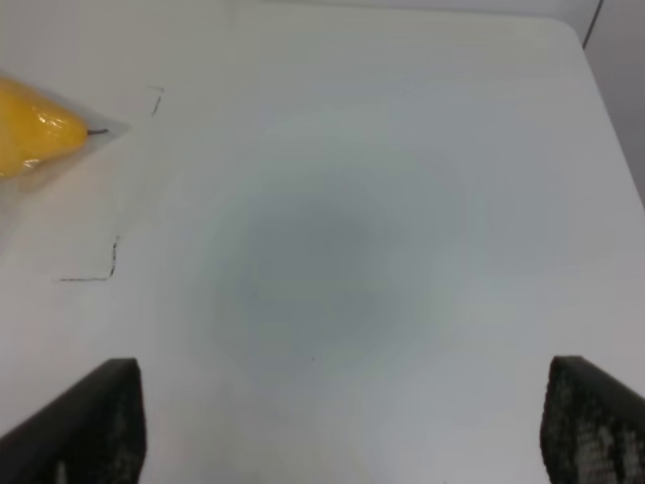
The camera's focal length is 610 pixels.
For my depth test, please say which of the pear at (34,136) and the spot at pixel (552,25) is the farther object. the spot at pixel (552,25)
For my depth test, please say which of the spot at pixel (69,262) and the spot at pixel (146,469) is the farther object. the spot at pixel (69,262)
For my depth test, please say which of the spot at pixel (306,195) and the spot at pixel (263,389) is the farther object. the spot at pixel (306,195)
